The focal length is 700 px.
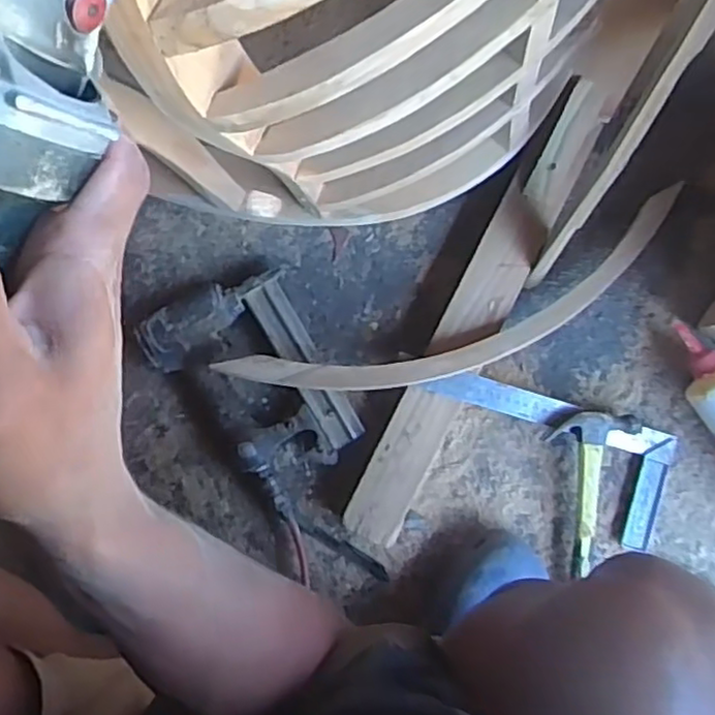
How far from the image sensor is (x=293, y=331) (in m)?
0.742

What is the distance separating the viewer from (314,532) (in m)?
0.762

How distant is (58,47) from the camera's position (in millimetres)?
205

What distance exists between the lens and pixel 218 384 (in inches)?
29.20

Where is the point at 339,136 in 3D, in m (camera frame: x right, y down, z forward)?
(-0.011, -0.131, 0.409)

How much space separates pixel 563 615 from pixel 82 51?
1.046 feet

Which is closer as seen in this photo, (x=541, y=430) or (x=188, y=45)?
(x=188, y=45)

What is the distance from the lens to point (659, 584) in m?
0.341

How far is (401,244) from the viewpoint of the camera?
0.765m

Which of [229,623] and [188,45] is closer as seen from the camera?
[188,45]

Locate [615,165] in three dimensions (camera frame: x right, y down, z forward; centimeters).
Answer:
(20.7, -15.5, 56.0)

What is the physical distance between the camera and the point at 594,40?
571 mm

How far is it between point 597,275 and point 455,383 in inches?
7.29

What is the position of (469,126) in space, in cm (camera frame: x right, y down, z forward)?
(8.6, -17.8, 53.1)

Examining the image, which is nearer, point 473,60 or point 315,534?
point 473,60

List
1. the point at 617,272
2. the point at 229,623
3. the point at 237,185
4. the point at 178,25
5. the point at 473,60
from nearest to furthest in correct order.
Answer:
the point at 178,25
the point at 229,623
the point at 473,60
the point at 237,185
the point at 617,272

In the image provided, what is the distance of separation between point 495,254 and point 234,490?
1.226 feet

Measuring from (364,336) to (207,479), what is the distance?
23.1cm

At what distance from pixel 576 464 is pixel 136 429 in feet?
1.530

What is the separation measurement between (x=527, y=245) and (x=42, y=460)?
59.5 cm

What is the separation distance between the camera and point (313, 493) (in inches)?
30.02

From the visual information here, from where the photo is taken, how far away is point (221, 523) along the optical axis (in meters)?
0.774

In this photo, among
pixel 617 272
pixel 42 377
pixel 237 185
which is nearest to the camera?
pixel 42 377
